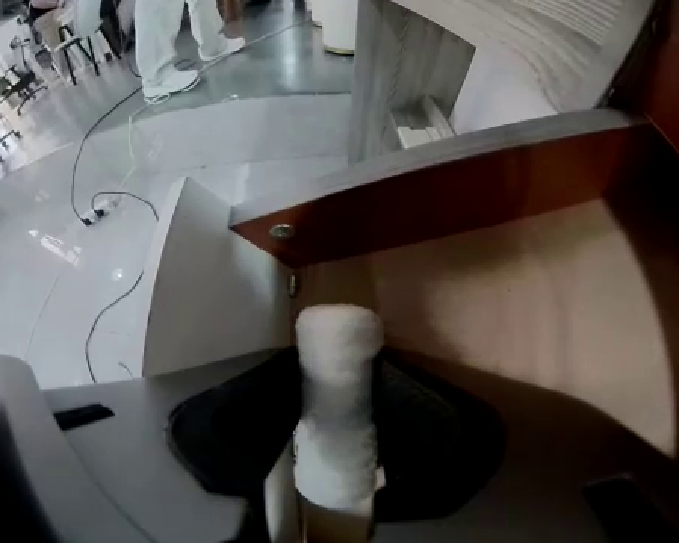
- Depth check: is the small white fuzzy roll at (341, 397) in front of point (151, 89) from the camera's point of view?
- Yes.
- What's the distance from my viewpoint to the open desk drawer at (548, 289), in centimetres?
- Maybe 8.3 cm.
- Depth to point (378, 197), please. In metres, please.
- It's roughly 0.082 m from the lens.
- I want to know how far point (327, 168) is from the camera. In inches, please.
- Looks like 33.4 in.
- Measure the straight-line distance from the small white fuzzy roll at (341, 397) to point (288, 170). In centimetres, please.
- roughly 89.1 cm
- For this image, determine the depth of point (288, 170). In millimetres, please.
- 835 mm, roughly.
